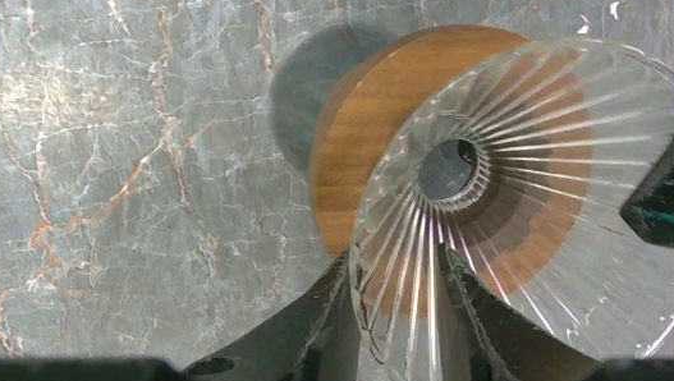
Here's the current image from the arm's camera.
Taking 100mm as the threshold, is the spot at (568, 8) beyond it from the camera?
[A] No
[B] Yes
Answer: B
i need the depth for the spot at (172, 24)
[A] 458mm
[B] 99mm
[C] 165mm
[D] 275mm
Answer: D
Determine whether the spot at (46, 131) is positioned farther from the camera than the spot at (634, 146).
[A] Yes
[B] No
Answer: A
